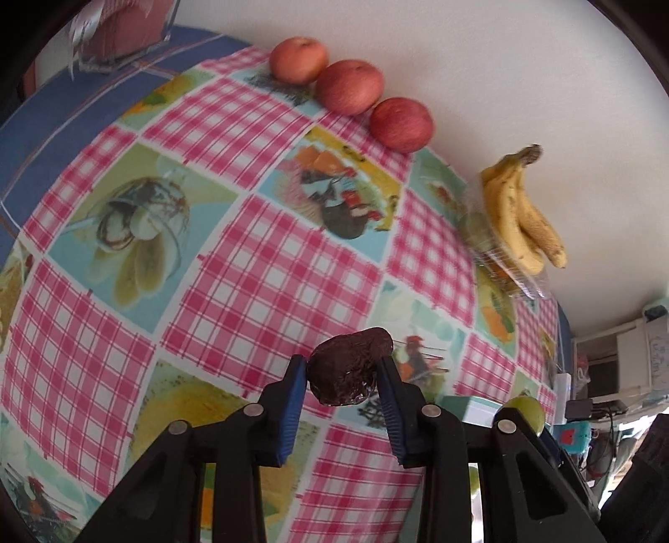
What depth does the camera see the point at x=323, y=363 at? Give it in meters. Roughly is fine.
Depth: 0.11 m.
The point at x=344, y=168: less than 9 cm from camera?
nope
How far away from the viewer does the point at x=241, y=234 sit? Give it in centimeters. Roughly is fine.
Looks like 16 cm.
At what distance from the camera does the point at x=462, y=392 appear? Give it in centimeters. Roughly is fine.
22 cm from the camera.
